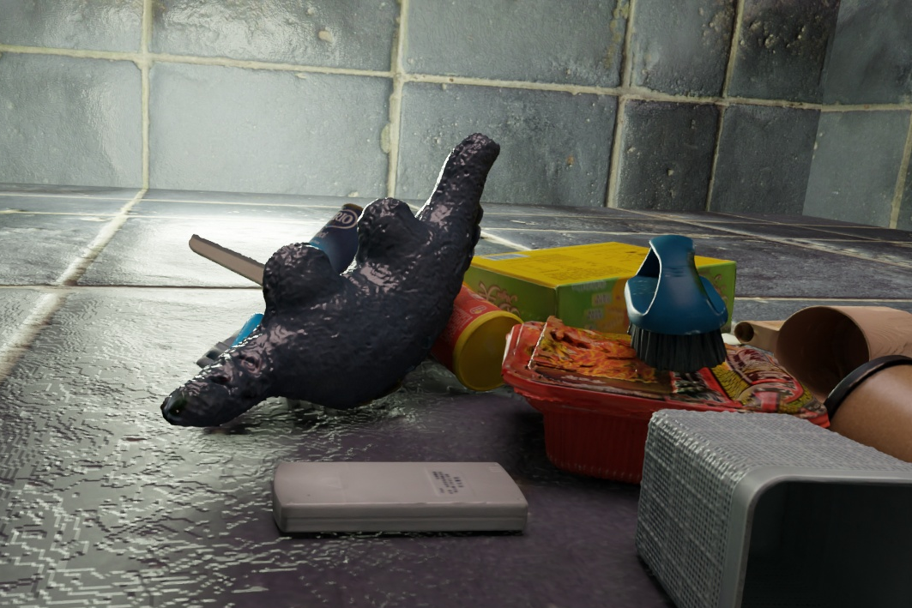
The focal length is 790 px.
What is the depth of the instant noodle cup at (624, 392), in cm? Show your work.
Opposite edges: (501, 375), (829, 425)
Real span ≈ 22.1 cm
Span in the image = sqrt((829 - 501)^2 + (425 - 375)^2) = 332 px
Distance = focal length * real span / span in the image = 790 * 22.1 / 332 = 52.6 cm
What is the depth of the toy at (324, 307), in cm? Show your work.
Opposite edges: (161, 409), (482, 217)
Real span ≈ 28.3 cm
Span in the image = sqrt((482 - 161)^2 + (409 - 217)^2) = 374 px
Distance = focal length * real span / span in the image = 790 * 28.3 / 374 = 59.8 cm
